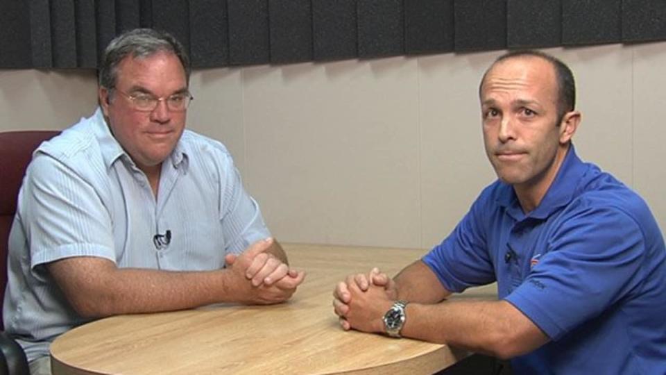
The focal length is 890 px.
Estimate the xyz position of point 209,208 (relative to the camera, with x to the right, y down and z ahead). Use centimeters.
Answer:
(-34, 6, 247)

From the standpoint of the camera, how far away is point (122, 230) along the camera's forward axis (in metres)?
2.29

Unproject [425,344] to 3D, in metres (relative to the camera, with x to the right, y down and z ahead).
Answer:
(0.19, 0.32, 1.79)

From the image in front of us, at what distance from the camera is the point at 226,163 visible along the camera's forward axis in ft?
8.38

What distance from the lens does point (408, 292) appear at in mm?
2191

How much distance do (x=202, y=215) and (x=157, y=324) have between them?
0.53 m

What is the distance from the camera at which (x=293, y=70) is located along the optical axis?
3.82m

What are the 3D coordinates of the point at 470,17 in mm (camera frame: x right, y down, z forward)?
(512, -634, 3334)

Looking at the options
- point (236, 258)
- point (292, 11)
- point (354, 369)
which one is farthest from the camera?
point (292, 11)

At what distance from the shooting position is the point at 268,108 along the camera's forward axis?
12.8ft

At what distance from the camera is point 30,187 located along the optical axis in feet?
7.48

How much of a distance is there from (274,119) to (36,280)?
1746mm

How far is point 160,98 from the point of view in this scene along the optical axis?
91.5 inches

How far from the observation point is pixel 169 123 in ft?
7.69

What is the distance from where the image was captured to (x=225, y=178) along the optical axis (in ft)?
8.29

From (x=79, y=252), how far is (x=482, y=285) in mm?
1015

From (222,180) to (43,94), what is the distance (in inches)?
70.6

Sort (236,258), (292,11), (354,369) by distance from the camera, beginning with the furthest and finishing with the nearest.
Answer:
(292,11)
(236,258)
(354,369)

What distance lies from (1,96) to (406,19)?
1.75 metres

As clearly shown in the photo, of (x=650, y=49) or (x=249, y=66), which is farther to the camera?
(x=249, y=66)

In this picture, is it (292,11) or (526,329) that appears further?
(292,11)

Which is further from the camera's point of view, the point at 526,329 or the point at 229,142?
the point at 229,142

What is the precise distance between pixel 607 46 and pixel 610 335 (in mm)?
1527
